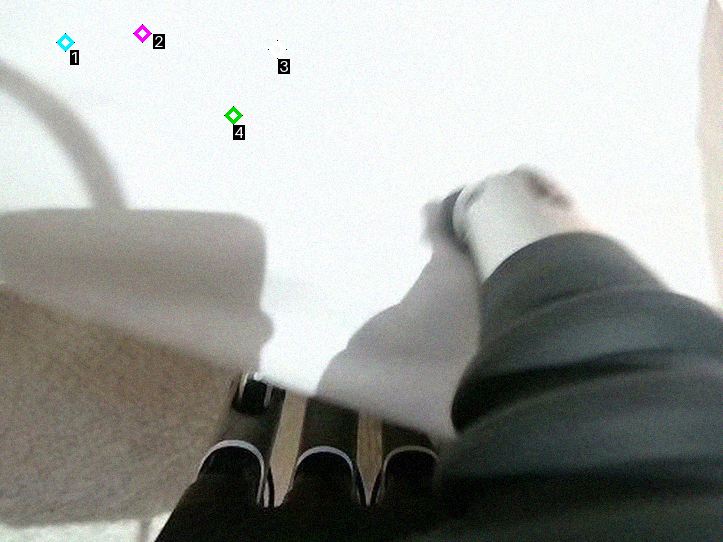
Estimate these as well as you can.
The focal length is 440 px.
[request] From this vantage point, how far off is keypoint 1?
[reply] Roughly 15.6 centimeters
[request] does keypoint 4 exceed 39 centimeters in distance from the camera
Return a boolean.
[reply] False
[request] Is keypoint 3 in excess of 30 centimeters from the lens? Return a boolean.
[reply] False
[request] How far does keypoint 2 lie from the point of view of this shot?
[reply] Roughly 16.6 centimeters
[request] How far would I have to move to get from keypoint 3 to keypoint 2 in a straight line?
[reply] Roughly 5.0 centimeters
